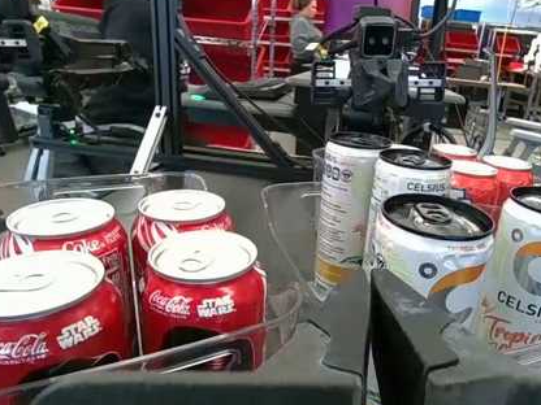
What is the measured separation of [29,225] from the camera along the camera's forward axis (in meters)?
0.243

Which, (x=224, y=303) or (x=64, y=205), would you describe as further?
(x=64, y=205)

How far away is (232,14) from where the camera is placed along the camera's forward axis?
267.0 cm

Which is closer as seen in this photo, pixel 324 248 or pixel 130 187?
pixel 324 248

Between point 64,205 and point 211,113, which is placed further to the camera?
point 211,113

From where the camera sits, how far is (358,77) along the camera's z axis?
1.758 ft

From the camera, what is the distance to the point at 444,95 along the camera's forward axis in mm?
548

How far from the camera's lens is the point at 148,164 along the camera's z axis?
0.761m

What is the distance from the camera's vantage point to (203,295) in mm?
207

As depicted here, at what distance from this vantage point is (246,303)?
0.699 ft

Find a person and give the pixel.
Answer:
(299, 17)

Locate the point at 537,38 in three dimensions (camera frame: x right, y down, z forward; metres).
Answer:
(2.574, -1.595, 3.782)

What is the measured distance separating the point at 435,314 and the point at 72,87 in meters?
0.771

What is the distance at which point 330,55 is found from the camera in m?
0.583

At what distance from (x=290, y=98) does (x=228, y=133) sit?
0.501 metres

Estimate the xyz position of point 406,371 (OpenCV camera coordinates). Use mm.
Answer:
(23, 29, 67)

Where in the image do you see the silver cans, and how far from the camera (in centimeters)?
(432, 245), 18.4 centimeters

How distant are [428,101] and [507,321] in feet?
1.228
